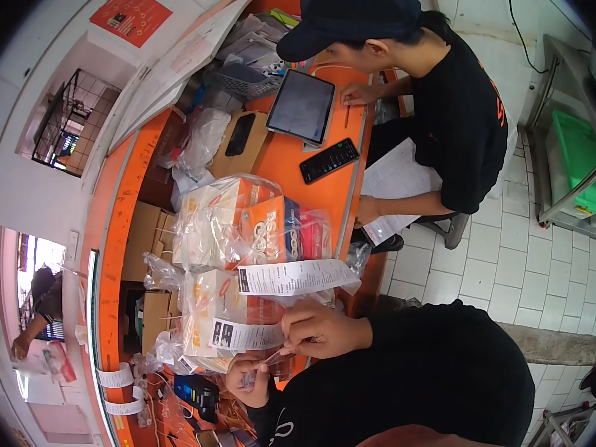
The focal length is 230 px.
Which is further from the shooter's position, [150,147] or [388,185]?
[388,185]

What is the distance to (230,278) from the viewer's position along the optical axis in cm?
44.9

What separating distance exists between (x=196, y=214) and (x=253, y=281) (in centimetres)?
18.9

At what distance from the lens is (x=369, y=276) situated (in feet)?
3.503

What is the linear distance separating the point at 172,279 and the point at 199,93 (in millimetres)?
751

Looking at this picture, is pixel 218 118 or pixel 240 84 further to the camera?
pixel 240 84

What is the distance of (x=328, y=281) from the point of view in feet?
1.306

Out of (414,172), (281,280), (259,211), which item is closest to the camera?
(281,280)

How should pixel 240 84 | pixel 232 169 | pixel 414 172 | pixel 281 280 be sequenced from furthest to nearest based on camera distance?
pixel 240 84 → pixel 232 169 → pixel 414 172 → pixel 281 280

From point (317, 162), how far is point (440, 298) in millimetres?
955

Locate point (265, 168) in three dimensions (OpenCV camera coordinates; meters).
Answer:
(-0.108, -0.180, 0.732)

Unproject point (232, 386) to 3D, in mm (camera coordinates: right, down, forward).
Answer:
(-96, 233, 258)

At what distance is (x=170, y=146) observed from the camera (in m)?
0.866

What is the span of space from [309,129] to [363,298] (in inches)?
33.19

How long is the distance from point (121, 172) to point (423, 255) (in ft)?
4.318

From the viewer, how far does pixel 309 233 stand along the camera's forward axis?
17.34 inches

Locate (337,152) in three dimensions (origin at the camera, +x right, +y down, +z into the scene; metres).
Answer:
(0.105, -0.188, 0.583)

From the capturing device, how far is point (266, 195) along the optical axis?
0.558m

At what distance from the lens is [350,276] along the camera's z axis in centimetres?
45.6

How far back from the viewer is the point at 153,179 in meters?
0.820

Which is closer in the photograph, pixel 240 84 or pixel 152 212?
pixel 152 212

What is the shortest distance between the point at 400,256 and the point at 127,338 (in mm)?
1311

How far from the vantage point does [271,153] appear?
0.728m
